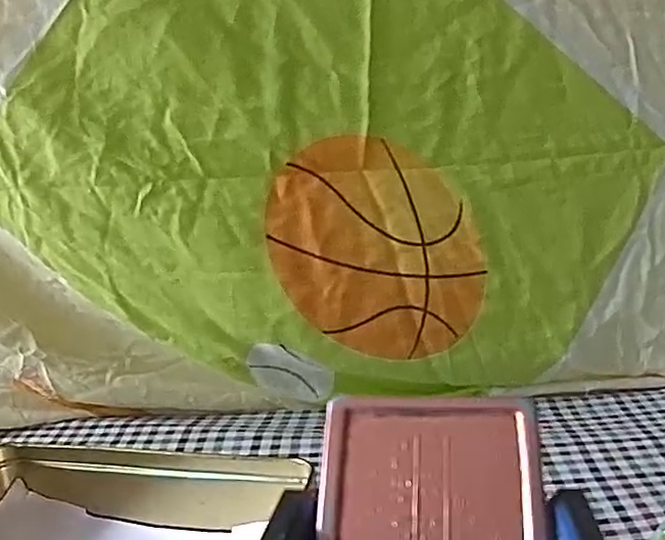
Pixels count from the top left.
Let me know the depth of pixel (155, 349).
Answer: Approx. 45.4 cm.
Has pixel (415, 380) got more than 30 cm of space between it and the camera? Answer yes or no.
Answer: Yes.
what is distance of pixel (165, 104) to the camera
Answer: Approx. 40.4 cm.
